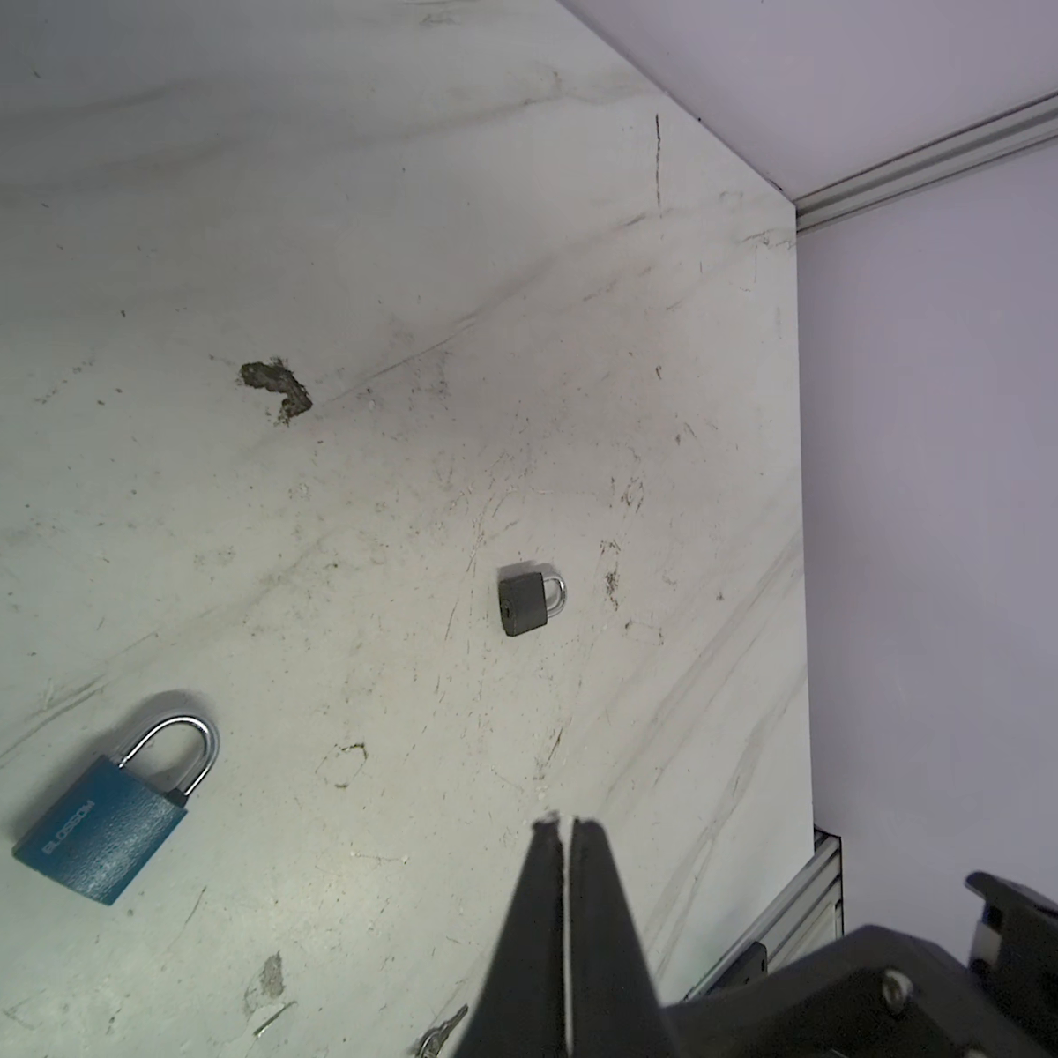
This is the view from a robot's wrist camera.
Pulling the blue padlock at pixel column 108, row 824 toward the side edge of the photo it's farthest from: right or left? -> Right.
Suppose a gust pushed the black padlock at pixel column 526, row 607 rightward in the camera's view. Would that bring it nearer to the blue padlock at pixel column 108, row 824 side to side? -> No.
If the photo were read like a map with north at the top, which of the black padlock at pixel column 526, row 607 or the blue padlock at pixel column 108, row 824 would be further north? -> The black padlock.
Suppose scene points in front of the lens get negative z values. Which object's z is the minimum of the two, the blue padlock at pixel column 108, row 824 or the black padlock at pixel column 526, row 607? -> The black padlock.
